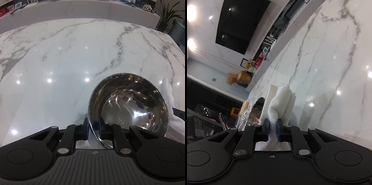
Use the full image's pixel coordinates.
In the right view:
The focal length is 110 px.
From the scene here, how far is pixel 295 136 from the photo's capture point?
7.8 cm

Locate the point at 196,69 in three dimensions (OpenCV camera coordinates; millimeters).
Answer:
(-2572, -753, 2609)

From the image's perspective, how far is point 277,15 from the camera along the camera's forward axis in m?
1.288

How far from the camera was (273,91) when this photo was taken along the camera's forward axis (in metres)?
0.152

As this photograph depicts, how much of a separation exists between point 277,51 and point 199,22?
2.045 metres

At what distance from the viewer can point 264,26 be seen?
147.7cm

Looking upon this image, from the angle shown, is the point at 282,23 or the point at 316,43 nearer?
the point at 316,43

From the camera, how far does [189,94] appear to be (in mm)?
2546

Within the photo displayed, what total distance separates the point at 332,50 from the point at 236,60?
101.55 inches

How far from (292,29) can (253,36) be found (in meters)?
0.806

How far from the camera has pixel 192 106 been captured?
2572mm

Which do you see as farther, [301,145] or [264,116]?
[264,116]

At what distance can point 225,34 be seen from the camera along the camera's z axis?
5.479 ft

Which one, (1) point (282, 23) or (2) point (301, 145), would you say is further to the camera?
(1) point (282, 23)

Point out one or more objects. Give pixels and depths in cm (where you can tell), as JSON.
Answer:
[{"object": "bowl", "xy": [257, 108]}, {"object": "folded white cloth", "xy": [280, 102], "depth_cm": 13.9}]

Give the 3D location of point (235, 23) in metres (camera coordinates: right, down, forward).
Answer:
(-0.723, -1.195, 1.453)

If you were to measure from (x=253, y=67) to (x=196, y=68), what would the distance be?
2.100 meters

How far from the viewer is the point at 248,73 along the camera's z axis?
8.671 ft
